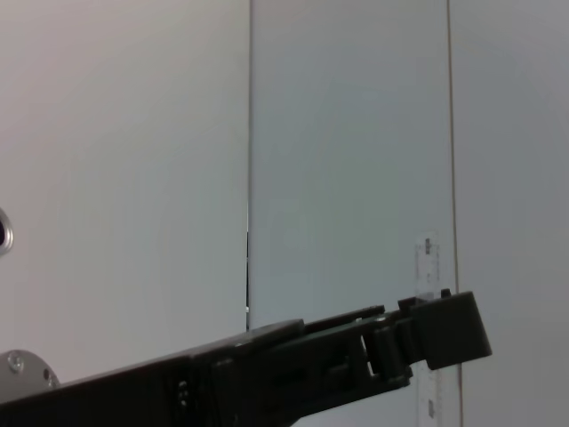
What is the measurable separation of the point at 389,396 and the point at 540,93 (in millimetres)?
336

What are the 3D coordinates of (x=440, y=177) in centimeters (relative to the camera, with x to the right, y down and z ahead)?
(14.7, -3.7, 53.0)

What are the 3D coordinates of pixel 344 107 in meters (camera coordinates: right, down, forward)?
(0.067, -0.134, 0.669)

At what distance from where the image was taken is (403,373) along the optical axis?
0.426ft

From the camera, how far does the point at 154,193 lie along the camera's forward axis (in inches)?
30.41

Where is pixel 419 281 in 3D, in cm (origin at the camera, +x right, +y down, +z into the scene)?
(13.0, 6.8, 54.7)

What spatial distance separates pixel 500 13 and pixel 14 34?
1.945ft

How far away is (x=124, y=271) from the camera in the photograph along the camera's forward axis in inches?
29.51

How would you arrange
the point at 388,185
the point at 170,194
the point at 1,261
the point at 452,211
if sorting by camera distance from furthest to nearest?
1. the point at 170,194
2. the point at 1,261
3. the point at 388,185
4. the point at 452,211

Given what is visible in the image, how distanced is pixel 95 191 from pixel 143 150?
0.09 meters

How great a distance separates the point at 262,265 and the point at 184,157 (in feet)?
0.66

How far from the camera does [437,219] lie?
53.0 cm

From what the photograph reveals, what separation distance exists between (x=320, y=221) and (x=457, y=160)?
0.749 feet

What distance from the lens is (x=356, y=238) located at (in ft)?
2.09

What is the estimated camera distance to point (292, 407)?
0.431 feet

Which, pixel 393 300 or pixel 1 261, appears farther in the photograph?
pixel 1 261

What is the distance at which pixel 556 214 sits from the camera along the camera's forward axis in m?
0.43

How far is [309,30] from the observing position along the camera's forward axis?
74.7cm

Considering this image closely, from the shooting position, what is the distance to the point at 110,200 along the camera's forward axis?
742mm

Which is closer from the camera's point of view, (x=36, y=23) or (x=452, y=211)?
(x=452, y=211)

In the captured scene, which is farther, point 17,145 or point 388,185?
point 17,145

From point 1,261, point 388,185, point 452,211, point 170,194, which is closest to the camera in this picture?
point 452,211

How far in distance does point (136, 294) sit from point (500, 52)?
55.0 cm
